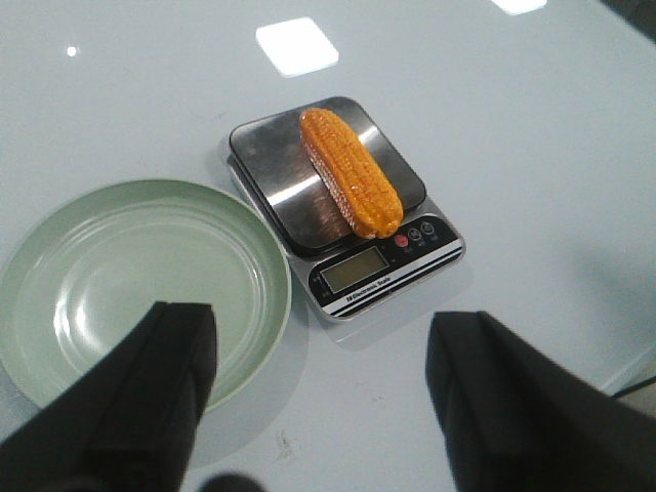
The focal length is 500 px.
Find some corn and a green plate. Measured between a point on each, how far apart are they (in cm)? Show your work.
Corn: pixel (365, 197), depth ~ 37.5 cm
Green plate: pixel (133, 245), depth ~ 39.5 cm
Offset in the image plane ~ 18.4 cm
Depth offset = 39.5 - 37.5 = 2.0 cm
Distance = sqrt(offset in the image plane**2 + depth offset**2) = sqrt(18.4**2 + 2.0**2) = 18.5 cm
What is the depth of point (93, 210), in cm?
39.5
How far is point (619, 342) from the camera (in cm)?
43.0
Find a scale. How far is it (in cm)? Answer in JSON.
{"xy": [350, 272], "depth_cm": 39.4}
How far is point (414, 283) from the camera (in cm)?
40.1
